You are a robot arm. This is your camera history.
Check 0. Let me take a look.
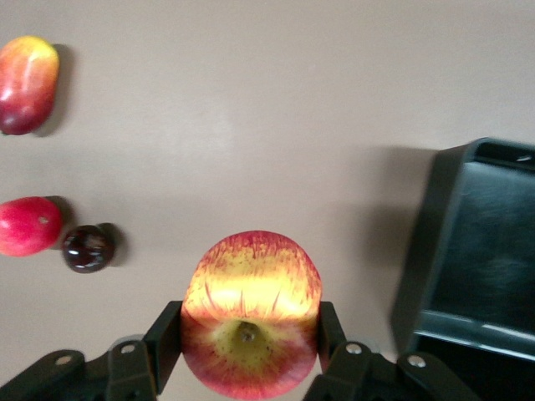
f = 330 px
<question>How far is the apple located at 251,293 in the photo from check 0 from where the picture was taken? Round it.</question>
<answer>0.13 m</answer>
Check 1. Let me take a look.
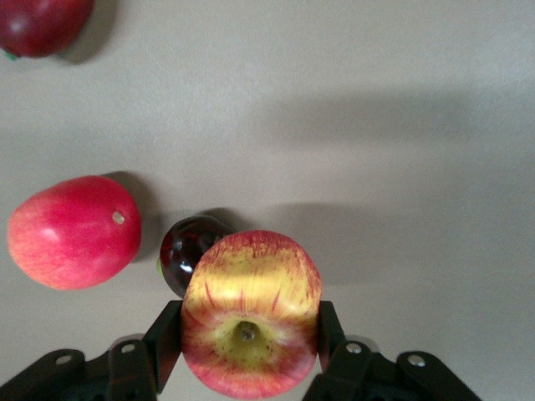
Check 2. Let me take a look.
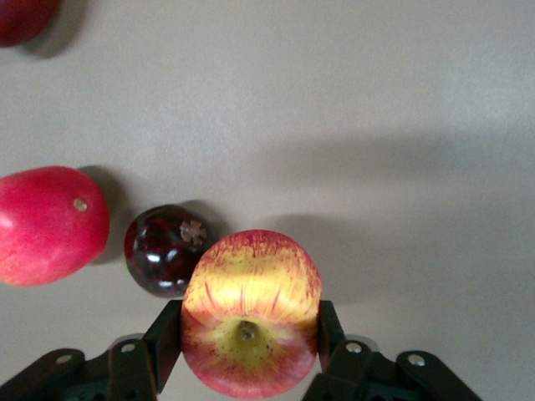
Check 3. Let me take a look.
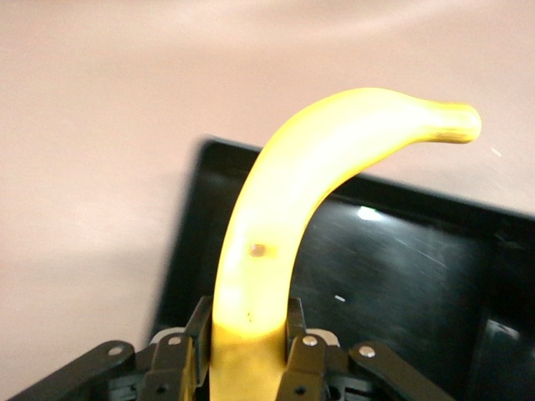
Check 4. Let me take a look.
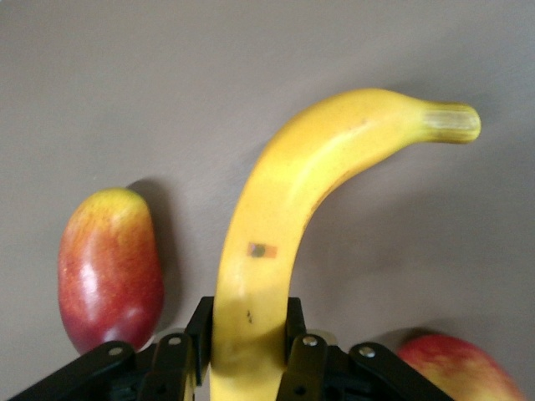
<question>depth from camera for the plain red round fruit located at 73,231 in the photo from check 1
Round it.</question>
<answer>0.19 m</answer>
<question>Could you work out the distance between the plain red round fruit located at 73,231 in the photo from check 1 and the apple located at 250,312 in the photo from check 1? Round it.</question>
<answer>0.13 m</answer>
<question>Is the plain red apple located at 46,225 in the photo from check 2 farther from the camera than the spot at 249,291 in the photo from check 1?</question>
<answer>yep</answer>
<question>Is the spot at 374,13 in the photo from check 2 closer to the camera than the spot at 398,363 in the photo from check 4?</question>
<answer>nope</answer>
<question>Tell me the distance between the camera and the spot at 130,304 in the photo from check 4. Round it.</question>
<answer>0.20 m</answer>
